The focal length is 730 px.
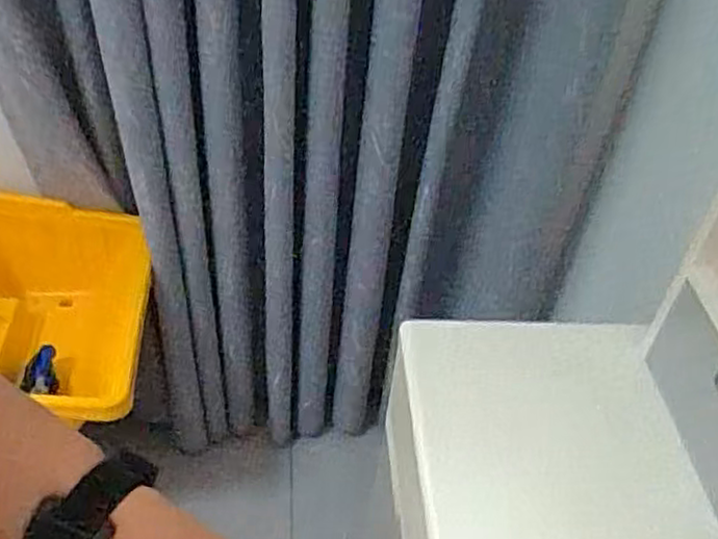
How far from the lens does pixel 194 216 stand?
1208 mm

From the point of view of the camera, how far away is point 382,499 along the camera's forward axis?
1.389 m

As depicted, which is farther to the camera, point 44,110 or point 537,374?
point 44,110

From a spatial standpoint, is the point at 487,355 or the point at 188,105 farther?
the point at 188,105

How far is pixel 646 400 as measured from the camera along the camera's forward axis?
0.740 metres

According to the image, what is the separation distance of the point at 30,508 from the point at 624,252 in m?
1.199

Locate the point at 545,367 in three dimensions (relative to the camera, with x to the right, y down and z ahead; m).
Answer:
(0.201, 0.109, 0.785)

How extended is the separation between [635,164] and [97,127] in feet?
2.842

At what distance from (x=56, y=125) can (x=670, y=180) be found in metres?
0.981

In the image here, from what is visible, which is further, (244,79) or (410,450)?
(244,79)

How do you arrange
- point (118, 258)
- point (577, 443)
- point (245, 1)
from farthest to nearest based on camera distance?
1. point (118, 258)
2. point (245, 1)
3. point (577, 443)

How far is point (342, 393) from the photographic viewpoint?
1438 millimetres

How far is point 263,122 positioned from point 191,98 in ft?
0.351

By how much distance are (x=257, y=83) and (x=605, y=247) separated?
2.230 ft

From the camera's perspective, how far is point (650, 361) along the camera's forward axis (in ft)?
2.434

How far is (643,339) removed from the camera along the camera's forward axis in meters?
0.767

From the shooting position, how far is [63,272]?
1217 mm

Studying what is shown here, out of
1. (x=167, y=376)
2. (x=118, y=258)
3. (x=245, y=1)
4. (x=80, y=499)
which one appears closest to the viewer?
(x=80, y=499)

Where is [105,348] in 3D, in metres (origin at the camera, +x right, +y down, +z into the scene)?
(-0.451, 0.143, 1.277)

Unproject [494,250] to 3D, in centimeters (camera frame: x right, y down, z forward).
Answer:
(24.0, -2.9, 131.7)

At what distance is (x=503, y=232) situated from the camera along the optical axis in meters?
1.298

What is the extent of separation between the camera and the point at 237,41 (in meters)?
1.000

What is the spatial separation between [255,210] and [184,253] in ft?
0.544
